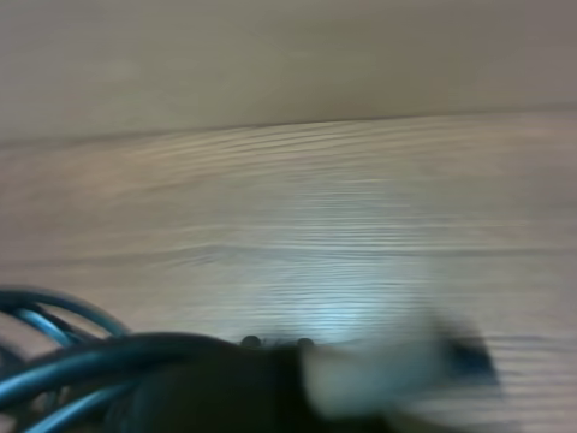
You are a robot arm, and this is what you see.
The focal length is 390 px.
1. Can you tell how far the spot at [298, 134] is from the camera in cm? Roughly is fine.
approx. 48 cm
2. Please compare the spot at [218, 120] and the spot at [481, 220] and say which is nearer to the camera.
the spot at [481, 220]
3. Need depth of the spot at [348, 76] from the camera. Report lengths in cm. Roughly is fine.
approx. 41 cm
